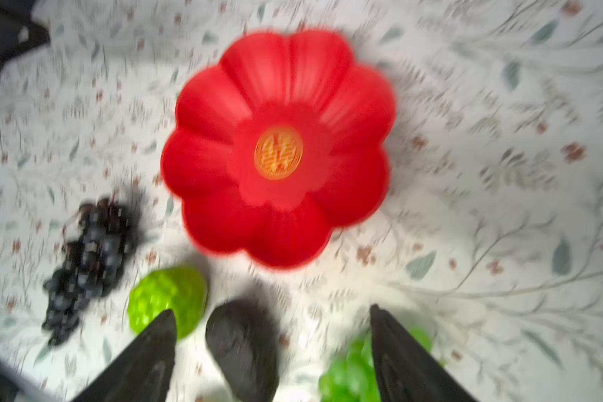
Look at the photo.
1. In the camera image, does the bumpy green fruit at (172, 289) fail to be on the gripper's right?
yes
2. In an upside-down mirrored copy of this picture, flipped only top to bottom, which half holds the bumpy green fruit at (172, 289): right or left?
left
